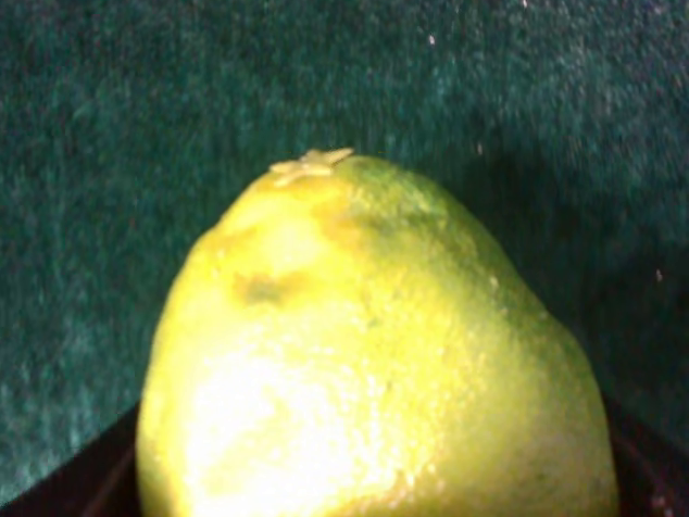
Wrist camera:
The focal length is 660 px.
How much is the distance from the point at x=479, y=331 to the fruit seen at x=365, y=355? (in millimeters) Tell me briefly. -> Approximately 13 millimetres.
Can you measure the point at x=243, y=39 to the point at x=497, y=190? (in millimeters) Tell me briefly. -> Approximately 79 millimetres.
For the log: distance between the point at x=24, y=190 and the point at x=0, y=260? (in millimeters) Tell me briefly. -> roughly 23 millimetres
